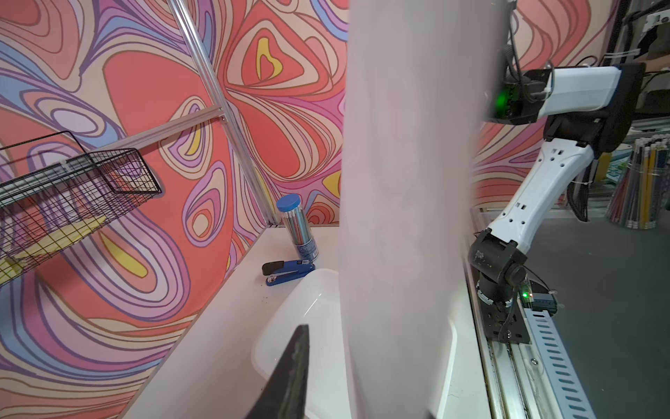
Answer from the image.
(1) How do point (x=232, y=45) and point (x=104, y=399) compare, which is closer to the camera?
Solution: Point (x=104, y=399).
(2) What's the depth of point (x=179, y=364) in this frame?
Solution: Roughly 56.3 centimeters.
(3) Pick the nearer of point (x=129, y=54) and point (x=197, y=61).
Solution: Point (x=129, y=54).
